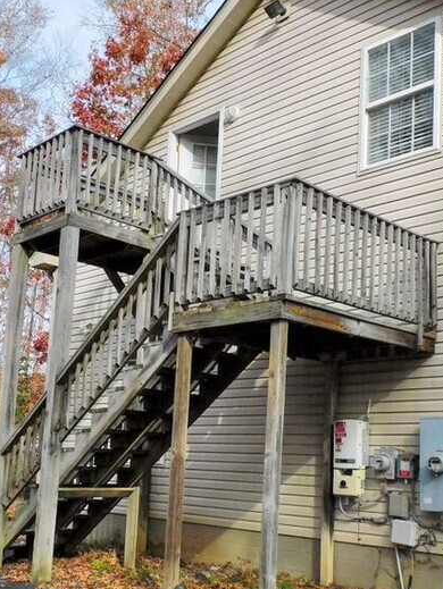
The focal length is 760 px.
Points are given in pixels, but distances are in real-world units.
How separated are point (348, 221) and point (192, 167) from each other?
5627mm

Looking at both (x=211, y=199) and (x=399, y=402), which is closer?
(x=399, y=402)

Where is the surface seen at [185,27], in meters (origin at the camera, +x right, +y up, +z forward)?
(-1.04, 7.80, 21.82)

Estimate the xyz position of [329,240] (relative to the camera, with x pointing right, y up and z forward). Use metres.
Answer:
(1.01, 0.51, 7.17)

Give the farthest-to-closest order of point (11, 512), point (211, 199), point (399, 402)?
point (11, 512) > point (211, 199) > point (399, 402)

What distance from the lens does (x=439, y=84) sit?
865cm

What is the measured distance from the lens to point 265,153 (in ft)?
35.0

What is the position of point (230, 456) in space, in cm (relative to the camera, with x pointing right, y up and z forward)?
(11, -217, 1035)

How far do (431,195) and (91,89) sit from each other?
53.5 ft

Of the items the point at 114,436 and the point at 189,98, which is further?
the point at 189,98

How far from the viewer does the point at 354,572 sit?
27.9 ft

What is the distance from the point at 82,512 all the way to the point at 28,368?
1239 cm

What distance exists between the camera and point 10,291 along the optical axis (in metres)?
9.55

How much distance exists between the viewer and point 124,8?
22.5 metres

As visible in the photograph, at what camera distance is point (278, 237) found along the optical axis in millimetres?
6766

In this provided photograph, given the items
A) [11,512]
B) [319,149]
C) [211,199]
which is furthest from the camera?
[11,512]

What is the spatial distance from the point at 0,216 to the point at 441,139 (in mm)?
18373

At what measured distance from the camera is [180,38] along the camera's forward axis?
2181 cm

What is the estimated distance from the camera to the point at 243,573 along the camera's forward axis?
919cm

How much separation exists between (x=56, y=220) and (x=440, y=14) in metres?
5.07

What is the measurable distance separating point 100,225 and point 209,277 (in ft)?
6.75

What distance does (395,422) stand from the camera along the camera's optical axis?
8426 millimetres

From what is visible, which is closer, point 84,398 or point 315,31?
point 84,398
